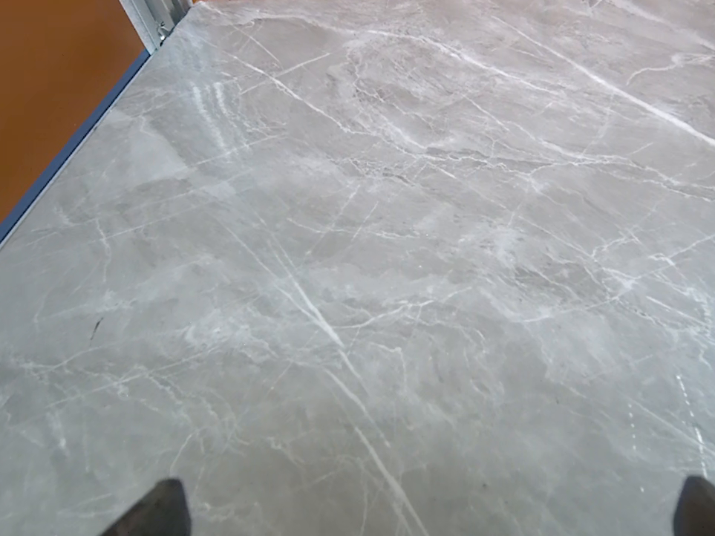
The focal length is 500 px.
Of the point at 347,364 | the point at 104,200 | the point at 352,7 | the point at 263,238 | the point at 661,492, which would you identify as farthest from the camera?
the point at 352,7

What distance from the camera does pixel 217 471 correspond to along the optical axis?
0.626 feet

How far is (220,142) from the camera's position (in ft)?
0.99

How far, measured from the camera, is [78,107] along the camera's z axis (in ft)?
1.35

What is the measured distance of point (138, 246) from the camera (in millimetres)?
266

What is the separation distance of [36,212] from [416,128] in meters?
0.21

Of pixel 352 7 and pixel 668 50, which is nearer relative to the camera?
pixel 668 50

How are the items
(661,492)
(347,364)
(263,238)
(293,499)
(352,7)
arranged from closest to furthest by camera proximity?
(661,492)
(293,499)
(347,364)
(263,238)
(352,7)

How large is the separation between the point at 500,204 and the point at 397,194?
0.169 feet

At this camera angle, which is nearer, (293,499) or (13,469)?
(293,499)

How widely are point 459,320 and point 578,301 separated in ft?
0.16

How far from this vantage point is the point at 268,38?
1.203 feet

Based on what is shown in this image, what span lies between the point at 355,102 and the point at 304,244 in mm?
104

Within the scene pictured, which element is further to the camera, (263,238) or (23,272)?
(23,272)

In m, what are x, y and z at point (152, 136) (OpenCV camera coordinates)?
(-0.120, -0.076, 0.319)

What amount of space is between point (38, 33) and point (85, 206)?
0.17 meters

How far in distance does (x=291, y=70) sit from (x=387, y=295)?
187mm

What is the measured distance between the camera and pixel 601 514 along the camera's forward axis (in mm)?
151

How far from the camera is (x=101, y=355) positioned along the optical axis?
0.23 metres

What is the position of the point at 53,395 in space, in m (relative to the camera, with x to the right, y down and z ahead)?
(-0.118, 0.046, 0.226)

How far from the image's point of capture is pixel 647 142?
0.23 m

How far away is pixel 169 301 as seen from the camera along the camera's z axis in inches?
9.51

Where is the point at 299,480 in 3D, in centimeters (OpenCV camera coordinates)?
(-1.8, 6.7, 18.2)
